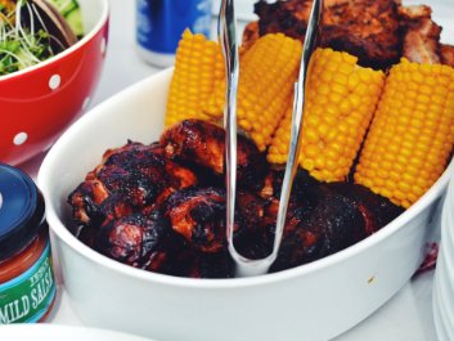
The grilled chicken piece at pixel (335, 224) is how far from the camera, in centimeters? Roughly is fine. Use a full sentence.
Seen from the camera, the grilled chicken piece at pixel (335, 224) lies at a depth of 57 centimeters.
